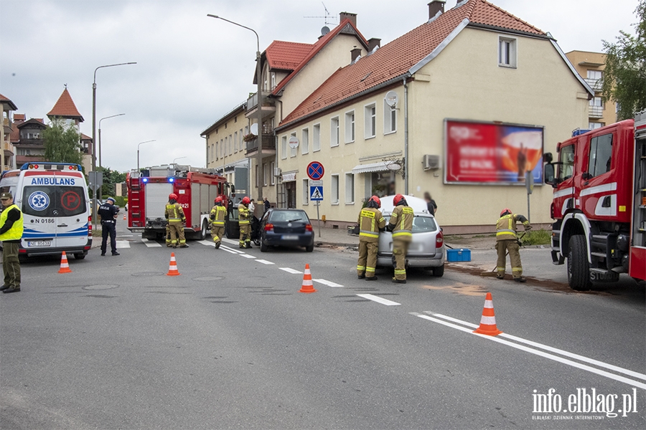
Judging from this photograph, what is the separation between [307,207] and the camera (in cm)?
3397

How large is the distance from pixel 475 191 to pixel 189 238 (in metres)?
11.9

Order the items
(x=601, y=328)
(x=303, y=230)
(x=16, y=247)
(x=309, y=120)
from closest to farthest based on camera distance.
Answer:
(x=601, y=328), (x=16, y=247), (x=303, y=230), (x=309, y=120)

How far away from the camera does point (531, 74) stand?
2419 cm

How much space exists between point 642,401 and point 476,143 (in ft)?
41.1

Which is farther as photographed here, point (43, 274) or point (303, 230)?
point (303, 230)

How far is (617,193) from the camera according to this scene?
9047 millimetres

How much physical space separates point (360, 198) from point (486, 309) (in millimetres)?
20390

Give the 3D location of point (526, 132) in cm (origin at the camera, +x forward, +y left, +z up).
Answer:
(2022, -710, 287)

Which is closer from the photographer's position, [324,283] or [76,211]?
[324,283]

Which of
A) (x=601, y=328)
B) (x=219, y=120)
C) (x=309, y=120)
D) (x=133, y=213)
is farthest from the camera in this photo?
(x=219, y=120)

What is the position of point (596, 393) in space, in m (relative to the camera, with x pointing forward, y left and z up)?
(4.70, -2.22, -1.45)

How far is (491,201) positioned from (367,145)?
6.51 metres

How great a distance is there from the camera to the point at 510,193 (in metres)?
22.5

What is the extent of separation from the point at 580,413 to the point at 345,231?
910 inches

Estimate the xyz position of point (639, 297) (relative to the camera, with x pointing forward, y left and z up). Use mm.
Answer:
(9820, -5355, -1404)

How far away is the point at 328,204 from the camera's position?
3062cm

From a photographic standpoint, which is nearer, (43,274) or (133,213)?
(43,274)

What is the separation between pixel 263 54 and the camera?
135 feet

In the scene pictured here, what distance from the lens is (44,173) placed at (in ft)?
50.0

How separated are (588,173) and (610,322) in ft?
11.1

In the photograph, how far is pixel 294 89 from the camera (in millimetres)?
37688

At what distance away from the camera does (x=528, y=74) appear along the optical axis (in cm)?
2409
